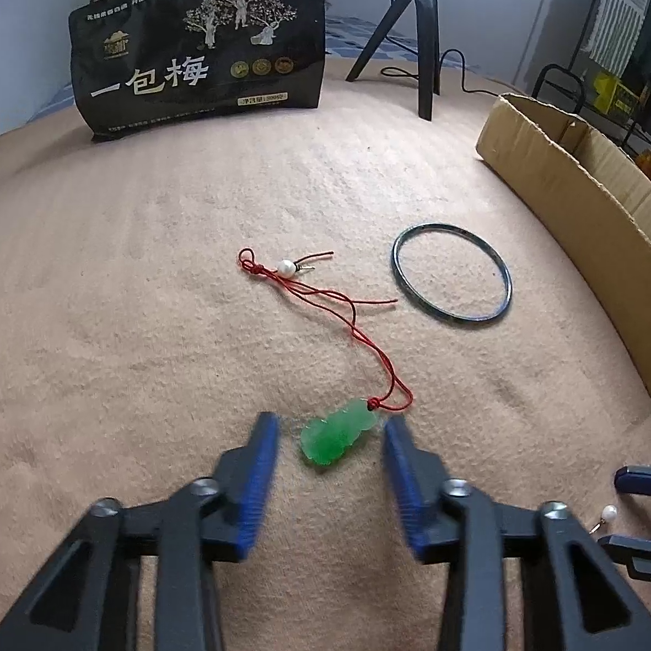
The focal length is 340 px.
Which way should the camera pan to bring the shared cardboard box at <607, 226> to the middle of the frame: left or right?
Right

If the camera were level and pointing due north, would the shared cardboard box at <607, 226> be toward the east or west?
East

